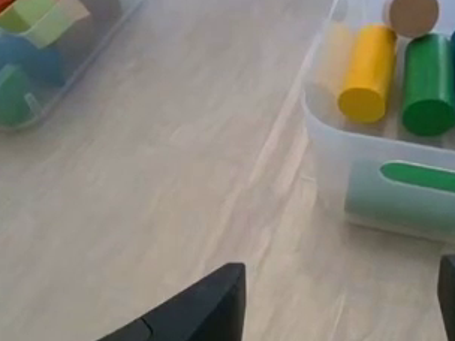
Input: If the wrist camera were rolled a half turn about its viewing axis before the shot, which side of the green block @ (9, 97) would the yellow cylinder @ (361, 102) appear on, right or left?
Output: left
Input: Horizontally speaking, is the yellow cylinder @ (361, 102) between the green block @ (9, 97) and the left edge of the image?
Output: no
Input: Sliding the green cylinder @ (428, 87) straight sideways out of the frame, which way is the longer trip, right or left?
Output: left
